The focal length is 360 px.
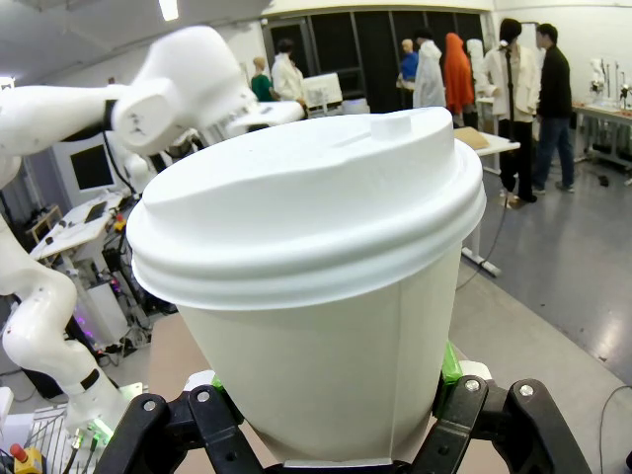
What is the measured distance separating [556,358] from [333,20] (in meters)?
6.043

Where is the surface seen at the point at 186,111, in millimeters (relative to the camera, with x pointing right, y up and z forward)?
(-144, 150, 363)

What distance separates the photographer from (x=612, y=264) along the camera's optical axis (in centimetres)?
191.0

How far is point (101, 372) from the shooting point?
679 millimetres

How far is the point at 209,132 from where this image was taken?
1.305 feet

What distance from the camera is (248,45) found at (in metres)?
5.309

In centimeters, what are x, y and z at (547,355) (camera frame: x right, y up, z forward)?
(115.3, -54.3, 147.6)

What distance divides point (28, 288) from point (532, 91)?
10.509ft

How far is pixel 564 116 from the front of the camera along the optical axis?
96.93 inches

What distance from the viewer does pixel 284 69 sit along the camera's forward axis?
12.453 feet

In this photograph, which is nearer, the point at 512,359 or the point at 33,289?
the point at 33,289

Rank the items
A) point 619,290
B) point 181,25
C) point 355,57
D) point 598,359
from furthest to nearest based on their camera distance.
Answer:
point 355,57 > point 181,25 > point 619,290 > point 598,359

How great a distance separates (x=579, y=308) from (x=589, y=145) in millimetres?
3641

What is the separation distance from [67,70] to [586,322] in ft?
23.980

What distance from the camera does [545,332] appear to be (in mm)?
1605

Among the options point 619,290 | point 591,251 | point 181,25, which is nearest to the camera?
point 619,290

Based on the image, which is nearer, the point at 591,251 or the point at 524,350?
the point at 524,350

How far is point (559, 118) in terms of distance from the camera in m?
2.476

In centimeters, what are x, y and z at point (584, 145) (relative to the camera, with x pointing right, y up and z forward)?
(373.8, 139.8, 389.1)

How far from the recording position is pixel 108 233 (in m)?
2.077

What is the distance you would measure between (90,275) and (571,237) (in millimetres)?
3501

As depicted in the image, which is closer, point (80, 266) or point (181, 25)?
point (80, 266)

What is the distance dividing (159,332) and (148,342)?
1.675 m
